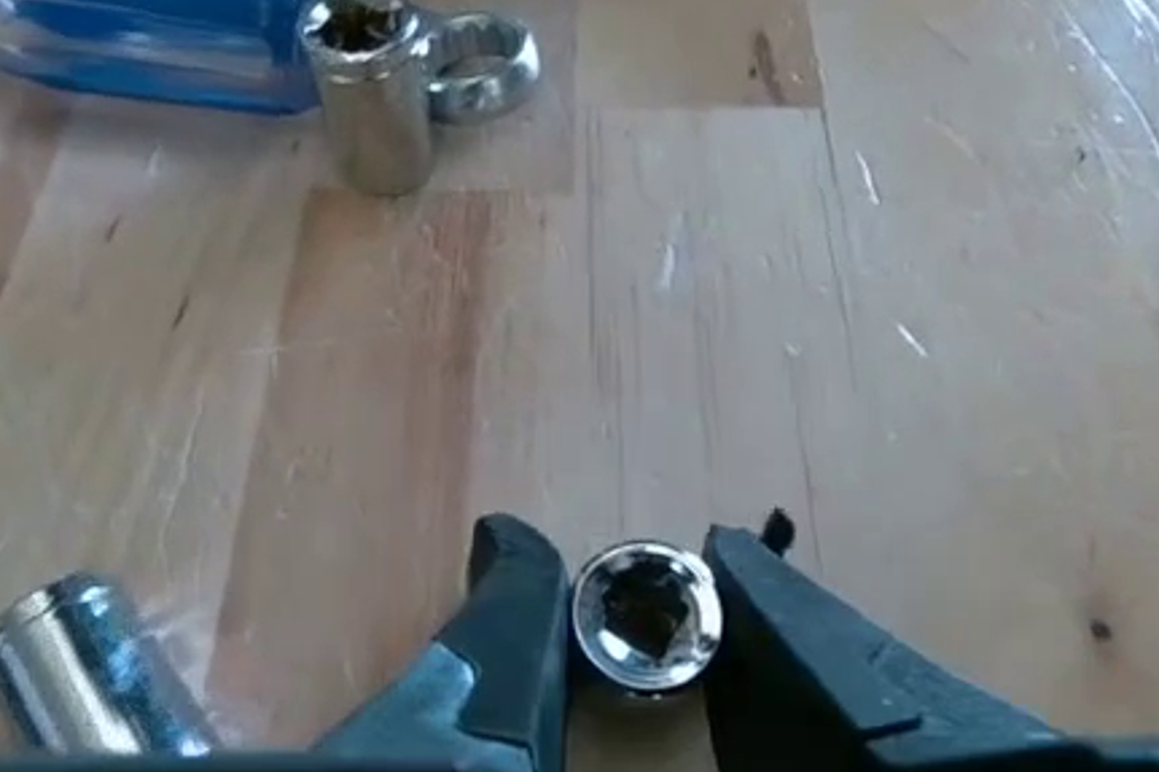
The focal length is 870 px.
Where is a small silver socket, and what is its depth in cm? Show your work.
Location: (644, 614)
Opposite edges: (646, 542), (646, 695)
Size in the image = 695 - 542 = 153 px
True size ~ 1.6 cm
Depth = focal length * true size / size in the image = 870 * 1.6 / 153 = 9.1 cm
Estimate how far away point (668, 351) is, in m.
0.13
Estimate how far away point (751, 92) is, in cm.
15.0
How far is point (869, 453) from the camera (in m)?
0.12
